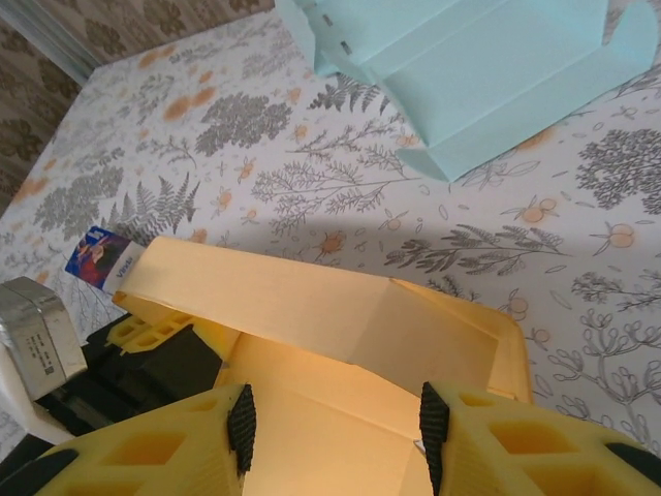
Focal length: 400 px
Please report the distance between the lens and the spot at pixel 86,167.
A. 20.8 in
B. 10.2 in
A
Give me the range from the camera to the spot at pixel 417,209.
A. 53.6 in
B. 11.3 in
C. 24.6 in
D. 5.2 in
B
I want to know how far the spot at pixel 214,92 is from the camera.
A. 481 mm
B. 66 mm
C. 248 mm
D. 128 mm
A
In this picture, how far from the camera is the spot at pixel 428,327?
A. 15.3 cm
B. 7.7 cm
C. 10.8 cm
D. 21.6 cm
A
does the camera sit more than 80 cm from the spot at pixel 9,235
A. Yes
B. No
B
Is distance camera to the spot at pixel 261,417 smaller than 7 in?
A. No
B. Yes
A
